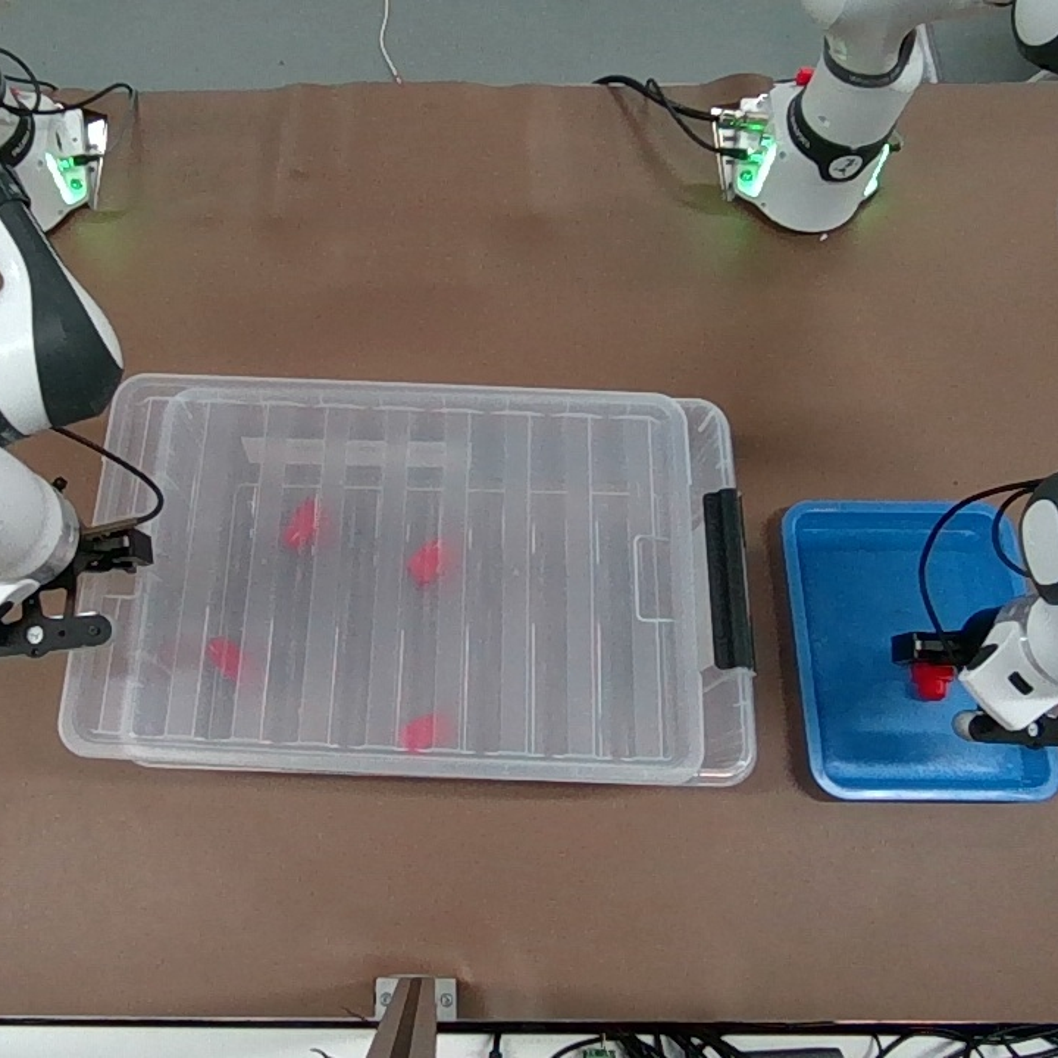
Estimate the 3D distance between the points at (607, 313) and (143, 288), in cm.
62.2
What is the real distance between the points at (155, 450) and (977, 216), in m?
1.15
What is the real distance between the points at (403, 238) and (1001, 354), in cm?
78.7
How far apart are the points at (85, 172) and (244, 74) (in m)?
1.31
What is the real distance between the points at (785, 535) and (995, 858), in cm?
40.2
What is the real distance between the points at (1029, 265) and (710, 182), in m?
0.43
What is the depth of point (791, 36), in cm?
246.3
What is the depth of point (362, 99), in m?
1.37
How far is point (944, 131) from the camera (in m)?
1.35
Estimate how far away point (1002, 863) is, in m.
1.00
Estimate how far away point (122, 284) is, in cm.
128.1
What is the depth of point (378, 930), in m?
0.99
